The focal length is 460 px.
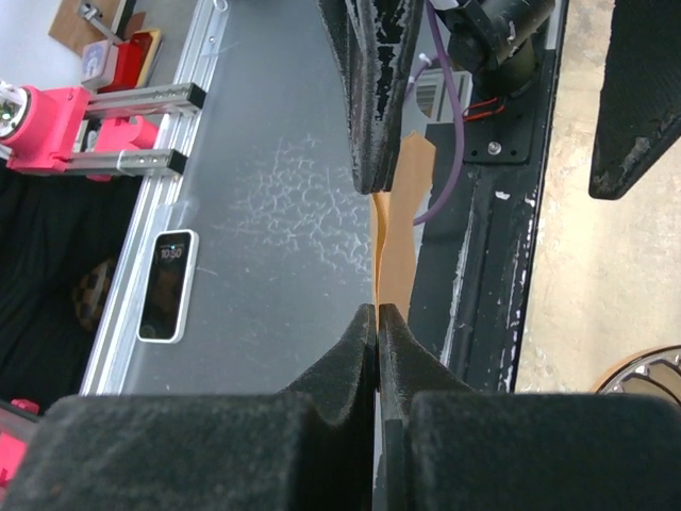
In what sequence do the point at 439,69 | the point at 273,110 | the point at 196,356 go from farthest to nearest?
1. the point at 273,110
2. the point at 196,356
3. the point at 439,69

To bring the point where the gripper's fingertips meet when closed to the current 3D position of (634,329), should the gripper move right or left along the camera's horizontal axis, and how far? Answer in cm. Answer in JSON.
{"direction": "right", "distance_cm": 23.5}

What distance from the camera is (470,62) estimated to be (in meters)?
0.403

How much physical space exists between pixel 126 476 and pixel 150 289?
2.204 feet

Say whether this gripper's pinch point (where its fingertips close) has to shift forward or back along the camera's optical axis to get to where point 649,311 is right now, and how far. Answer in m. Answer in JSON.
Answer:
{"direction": "forward", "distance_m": 0.214}

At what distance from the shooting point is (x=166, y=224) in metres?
0.697

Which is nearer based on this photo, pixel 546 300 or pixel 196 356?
pixel 546 300

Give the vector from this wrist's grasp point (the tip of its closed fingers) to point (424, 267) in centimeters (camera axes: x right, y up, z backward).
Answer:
(7.4, 0.5, -32.0)

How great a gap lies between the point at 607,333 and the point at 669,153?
0.171 meters

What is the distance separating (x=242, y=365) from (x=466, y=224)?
30.8cm

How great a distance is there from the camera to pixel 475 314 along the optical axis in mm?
435

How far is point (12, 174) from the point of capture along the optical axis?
955 millimetres

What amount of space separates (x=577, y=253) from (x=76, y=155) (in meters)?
0.804

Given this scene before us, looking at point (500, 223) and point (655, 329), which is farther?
point (500, 223)

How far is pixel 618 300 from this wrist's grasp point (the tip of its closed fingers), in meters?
0.323

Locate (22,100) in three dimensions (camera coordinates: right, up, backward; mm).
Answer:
(-518, 254, -805)

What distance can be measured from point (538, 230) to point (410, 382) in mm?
393

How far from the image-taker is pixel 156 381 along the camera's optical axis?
2.038 feet

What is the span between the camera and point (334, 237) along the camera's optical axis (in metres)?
0.537

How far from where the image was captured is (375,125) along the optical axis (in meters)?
0.101

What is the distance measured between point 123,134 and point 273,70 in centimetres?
30.2

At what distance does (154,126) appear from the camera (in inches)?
30.74

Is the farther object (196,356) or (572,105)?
(196,356)

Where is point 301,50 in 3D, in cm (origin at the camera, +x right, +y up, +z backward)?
(-5.2, 28.3, -64.8)

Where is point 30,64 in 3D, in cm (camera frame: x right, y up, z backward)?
(-140.1, 86.7, -222.6)

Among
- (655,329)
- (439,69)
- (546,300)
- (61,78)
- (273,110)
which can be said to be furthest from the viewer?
(61,78)

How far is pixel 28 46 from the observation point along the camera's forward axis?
2.212m
